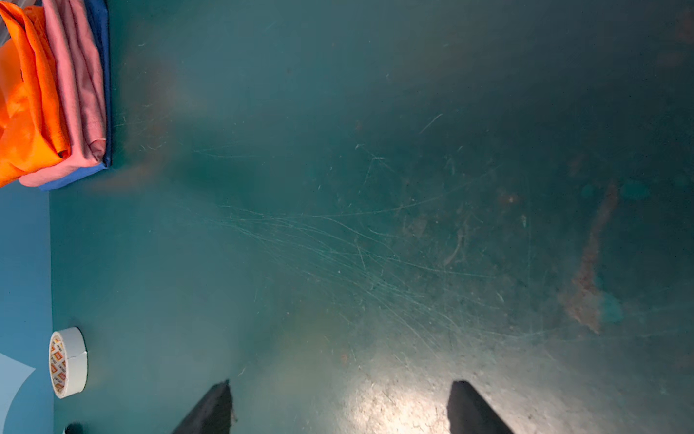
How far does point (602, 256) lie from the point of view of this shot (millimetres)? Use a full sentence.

The estimated depth of point (602, 256) from the camera is 141 millimetres.

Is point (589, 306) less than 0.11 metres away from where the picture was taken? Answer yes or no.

no

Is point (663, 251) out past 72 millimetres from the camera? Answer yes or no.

yes

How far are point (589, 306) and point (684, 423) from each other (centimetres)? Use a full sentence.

The distance from point (589, 306) to point (684, 423) is 4.6 centimetres.

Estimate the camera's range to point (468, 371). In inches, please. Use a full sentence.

Point (468, 371) lies at roughly 6.7 inches from the camera.

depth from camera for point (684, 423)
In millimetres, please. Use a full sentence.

Point (684, 423) appears at a camera distance of 127 millimetres.

